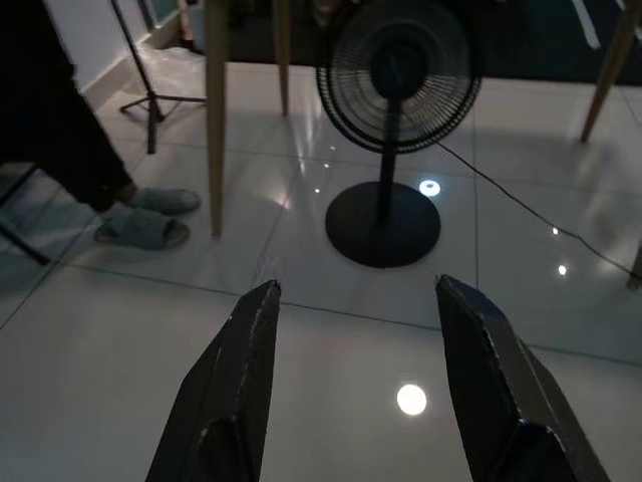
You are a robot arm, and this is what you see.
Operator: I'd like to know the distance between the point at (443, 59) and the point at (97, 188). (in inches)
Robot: approx. 35.3 inches
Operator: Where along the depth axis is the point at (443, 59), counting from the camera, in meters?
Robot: approx. 0.807 meters
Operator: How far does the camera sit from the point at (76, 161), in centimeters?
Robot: approx. 98.8 centimeters
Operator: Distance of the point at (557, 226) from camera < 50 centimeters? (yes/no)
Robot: no
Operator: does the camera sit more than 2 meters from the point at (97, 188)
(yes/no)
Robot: no
